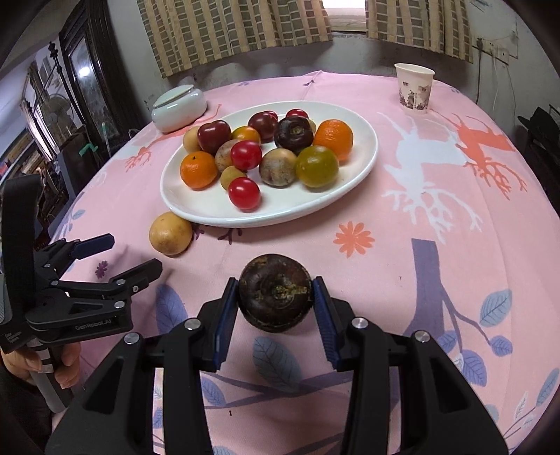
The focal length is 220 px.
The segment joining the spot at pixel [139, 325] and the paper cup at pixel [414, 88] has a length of 48.0 cm.
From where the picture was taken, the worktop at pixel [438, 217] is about 15.7 cm away.
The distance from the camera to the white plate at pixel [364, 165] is 17.9 cm.
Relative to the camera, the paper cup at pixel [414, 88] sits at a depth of 24.0 cm.
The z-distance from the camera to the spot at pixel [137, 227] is 23.5 cm.
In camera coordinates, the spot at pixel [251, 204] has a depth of 18.7 cm.
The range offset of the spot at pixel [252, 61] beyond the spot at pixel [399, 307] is 69.9 cm.
